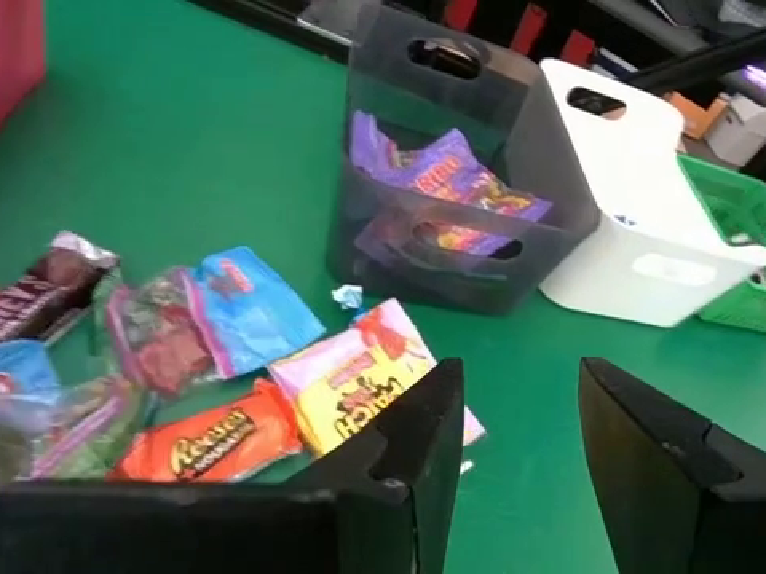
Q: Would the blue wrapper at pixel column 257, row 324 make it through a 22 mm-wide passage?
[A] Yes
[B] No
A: B
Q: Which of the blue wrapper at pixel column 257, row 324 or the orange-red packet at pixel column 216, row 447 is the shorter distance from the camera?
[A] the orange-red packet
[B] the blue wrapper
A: A
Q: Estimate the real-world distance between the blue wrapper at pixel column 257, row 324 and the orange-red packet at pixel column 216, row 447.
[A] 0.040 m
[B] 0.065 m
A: B
